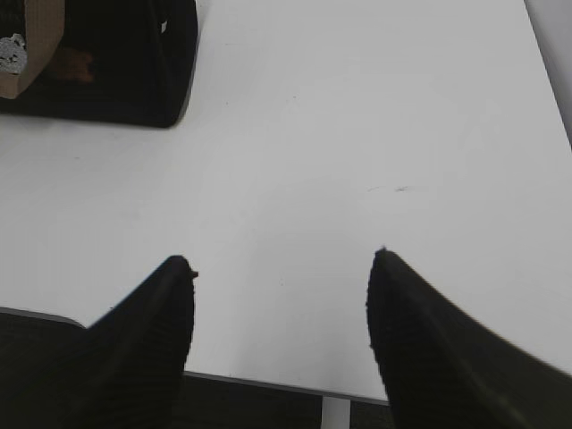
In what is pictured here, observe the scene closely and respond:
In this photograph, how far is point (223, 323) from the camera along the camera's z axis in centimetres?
33.0

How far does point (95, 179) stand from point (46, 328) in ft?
0.428

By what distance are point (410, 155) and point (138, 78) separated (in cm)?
26.0

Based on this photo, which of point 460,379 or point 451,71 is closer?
point 460,379

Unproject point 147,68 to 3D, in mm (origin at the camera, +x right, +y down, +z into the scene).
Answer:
(-118, -109, 368)

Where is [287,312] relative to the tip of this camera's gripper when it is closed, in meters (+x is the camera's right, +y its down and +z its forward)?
(0.001, 0.062, 0.217)

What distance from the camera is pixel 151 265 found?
350 millimetres

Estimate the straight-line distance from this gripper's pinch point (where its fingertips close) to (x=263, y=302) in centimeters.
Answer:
22.7

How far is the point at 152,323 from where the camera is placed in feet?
0.279

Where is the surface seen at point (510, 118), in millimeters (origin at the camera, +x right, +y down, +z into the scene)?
(232, -83, 461)

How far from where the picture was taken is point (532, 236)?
0.387m

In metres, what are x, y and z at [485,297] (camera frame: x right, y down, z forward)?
(0.158, 0.079, 0.354)

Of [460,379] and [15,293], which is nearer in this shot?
[460,379]

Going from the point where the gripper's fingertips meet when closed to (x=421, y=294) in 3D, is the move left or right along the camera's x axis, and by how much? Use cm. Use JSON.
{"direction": "right", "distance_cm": 3.0}

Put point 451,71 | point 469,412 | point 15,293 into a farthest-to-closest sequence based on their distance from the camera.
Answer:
point 451,71
point 15,293
point 469,412

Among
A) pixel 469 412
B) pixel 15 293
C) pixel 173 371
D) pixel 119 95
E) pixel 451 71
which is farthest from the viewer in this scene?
pixel 451 71

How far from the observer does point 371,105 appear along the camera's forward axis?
459 millimetres

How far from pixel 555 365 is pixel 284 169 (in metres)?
0.265

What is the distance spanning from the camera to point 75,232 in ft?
1.185

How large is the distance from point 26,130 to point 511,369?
451 millimetres

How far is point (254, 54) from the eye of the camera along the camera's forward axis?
48.9 cm

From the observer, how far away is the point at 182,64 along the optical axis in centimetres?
41.9

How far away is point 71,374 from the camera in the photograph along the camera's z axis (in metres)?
0.068

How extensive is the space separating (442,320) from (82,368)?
0.064m

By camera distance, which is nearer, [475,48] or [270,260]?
[270,260]

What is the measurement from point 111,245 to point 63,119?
0.484 feet

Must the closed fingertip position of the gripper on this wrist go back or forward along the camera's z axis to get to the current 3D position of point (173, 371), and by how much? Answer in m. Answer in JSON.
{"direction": "back", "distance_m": 0.021}
